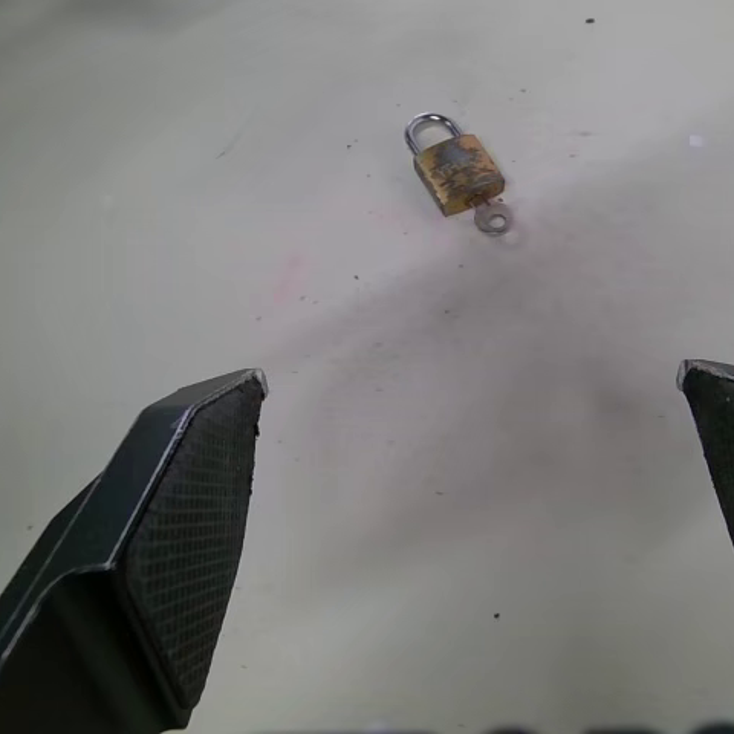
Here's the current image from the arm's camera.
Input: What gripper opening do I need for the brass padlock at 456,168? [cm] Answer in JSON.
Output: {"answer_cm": 2.4}
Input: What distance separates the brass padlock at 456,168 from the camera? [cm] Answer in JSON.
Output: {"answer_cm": 20.3}
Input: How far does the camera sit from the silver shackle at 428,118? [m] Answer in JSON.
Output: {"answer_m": 0.226}
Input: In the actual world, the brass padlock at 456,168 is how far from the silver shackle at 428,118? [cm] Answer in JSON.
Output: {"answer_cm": 3.6}
